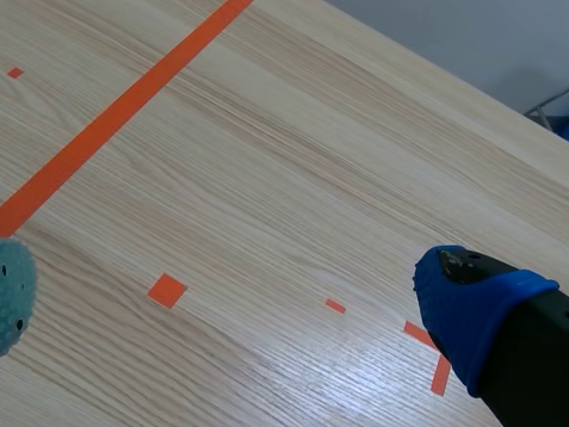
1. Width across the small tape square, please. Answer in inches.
0.8 inches
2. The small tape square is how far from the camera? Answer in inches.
12.4 inches
